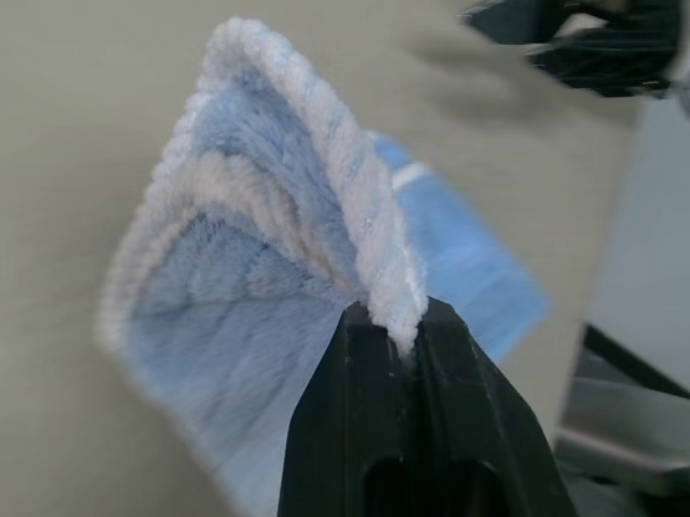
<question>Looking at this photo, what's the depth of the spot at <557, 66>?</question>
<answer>The depth is 273 mm.</answer>
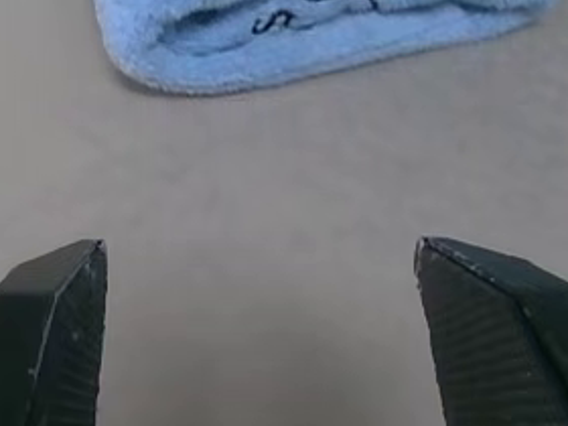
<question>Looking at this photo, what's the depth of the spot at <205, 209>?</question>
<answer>The depth is 202 mm.</answer>
